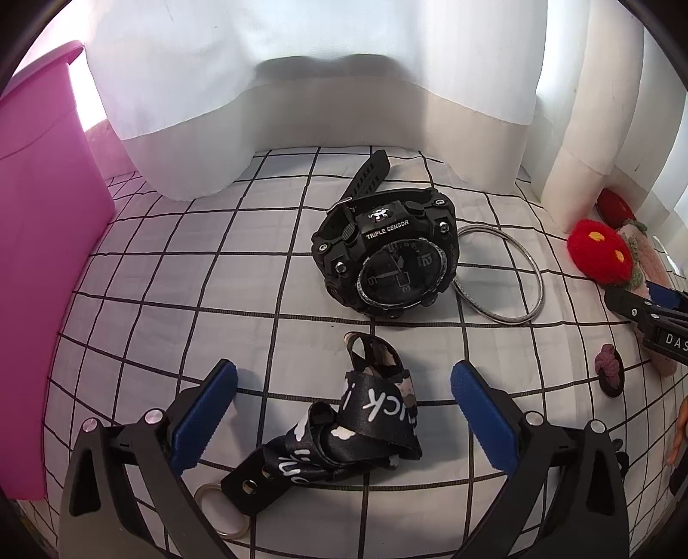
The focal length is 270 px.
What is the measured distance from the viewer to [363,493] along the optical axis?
0.09m

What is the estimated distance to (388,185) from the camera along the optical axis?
0.606 feet

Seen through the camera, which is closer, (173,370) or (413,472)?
(413,472)

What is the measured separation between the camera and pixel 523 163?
0.712ft

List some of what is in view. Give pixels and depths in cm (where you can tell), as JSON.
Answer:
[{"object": "black grid", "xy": [215, 280], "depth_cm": 14.0}, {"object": "pink bin", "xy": [43, 258]}, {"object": "black digital watch", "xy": [387, 254], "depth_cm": 9.8}, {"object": "metal ring", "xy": [224, 512]}, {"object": "thin silver bangle", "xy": [503, 275]}, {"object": "black printed lanyard strap", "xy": [357, 426], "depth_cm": 7.6}]

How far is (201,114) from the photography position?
0.13 metres

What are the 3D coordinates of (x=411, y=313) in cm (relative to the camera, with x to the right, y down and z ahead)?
(3.4, 1.2, 13.0)

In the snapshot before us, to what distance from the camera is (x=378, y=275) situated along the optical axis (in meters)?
0.11

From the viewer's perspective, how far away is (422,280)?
0.363 feet

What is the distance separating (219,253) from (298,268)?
0.05 m

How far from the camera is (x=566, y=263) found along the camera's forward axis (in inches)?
5.90

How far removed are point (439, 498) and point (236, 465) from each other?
0.09 m

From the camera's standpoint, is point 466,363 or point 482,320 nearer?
point 466,363

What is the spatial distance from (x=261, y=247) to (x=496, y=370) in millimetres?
148

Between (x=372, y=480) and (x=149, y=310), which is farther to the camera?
(x=149, y=310)

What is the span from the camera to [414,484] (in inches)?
3.43

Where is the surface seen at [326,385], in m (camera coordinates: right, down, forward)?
(-0.008, 0.043, 0.112)

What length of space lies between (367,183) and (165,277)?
0.15 meters
